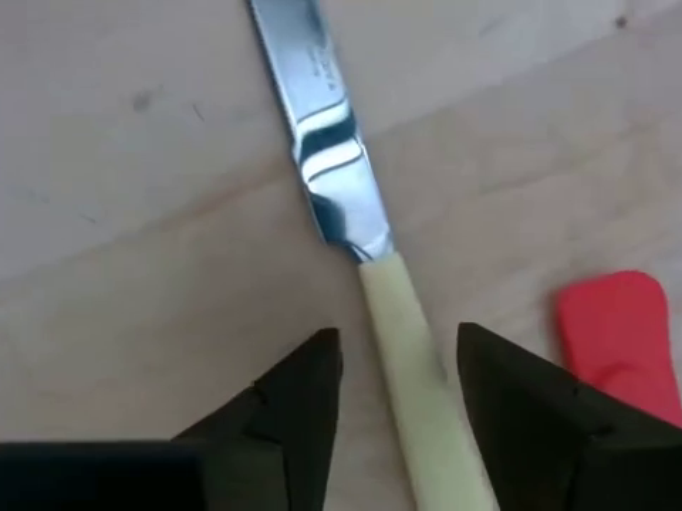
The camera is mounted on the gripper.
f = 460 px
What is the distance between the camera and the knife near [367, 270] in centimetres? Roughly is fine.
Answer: 11 centimetres
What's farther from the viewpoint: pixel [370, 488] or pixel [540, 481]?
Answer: pixel [370, 488]
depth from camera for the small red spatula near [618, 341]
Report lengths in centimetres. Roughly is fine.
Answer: 11 centimetres
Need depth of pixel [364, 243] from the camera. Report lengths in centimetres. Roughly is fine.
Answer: 10 centimetres
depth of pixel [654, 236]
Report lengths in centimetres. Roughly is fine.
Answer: 12 centimetres
